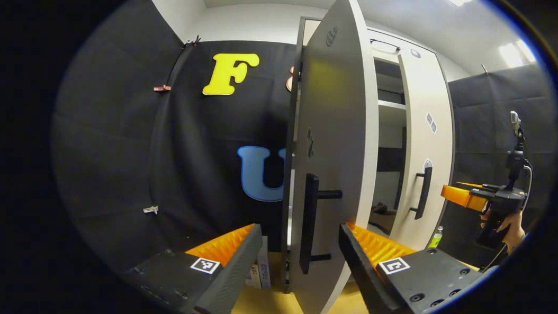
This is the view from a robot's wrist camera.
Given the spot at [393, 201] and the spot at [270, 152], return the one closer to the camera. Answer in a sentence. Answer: That's the spot at [393, 201].
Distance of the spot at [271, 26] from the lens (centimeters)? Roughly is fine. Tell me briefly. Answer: 95 centimeters, roughly.
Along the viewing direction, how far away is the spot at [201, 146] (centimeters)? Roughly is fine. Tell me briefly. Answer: Somewhere near 88 centimeters.
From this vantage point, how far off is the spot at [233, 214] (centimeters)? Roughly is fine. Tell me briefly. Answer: About 91 centimeters.
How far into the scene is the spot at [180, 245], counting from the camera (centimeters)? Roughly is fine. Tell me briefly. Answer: 81 centimeters.
